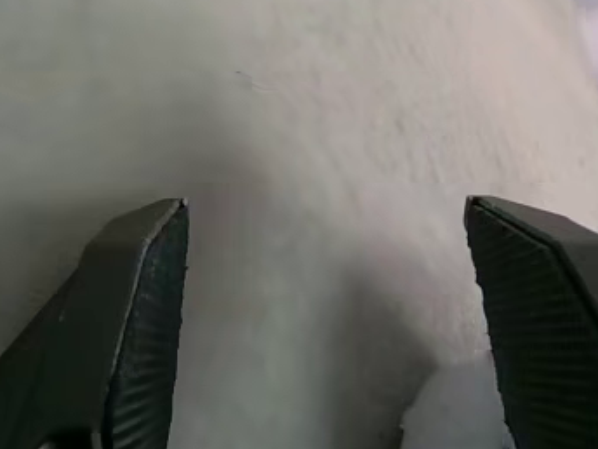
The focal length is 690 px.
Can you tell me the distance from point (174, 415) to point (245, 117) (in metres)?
0.062

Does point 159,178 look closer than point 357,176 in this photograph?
Yes

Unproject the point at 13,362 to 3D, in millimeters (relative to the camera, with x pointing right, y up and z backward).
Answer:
(-30, -15, -72)

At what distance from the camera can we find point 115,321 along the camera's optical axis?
0.237 ft

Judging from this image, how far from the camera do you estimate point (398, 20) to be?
22.3 centimetres

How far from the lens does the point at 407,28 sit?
0.748 feet

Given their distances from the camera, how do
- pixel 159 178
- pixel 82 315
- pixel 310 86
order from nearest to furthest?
pixel 82 315 < pixel 159 178 < pixel 310 86

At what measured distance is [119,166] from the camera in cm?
10.1

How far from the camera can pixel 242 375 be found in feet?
0.365

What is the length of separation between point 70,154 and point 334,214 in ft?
0.235

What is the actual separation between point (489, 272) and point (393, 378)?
0.198 ft

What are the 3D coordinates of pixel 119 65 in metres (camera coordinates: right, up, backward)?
(-0.029, 0.026, -0.108)

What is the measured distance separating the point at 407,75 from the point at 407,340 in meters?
0.090

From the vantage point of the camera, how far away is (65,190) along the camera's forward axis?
91 millimetres

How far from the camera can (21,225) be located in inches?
3.29

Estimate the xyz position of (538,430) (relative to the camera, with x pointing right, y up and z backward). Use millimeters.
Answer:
(28, -24, -84)

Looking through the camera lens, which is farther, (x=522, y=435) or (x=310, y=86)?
(x=310, y=86)

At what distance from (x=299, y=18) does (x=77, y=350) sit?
0.117 metres

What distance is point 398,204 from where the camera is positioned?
18.3 cm

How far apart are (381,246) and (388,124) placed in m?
0.042

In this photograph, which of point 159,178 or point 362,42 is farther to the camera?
point 362,42

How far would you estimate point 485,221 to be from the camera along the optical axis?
0.100 m

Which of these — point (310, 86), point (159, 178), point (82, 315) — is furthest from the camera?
point (310, 86)
